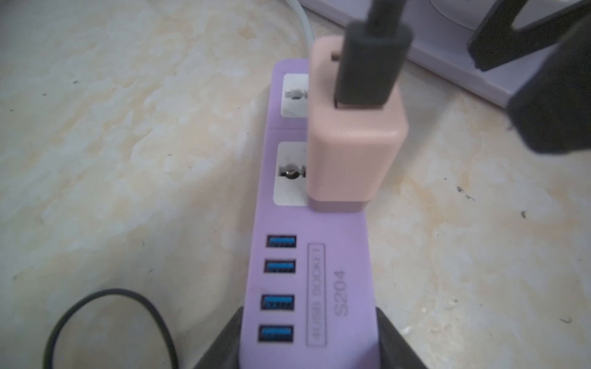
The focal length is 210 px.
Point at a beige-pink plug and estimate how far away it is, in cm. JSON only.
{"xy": [355, 136], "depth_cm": 5.4}
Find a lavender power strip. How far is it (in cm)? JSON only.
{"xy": [308, 318], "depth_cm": 7.0}
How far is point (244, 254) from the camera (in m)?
0.105
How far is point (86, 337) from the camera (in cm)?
8.9
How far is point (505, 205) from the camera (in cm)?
11.7
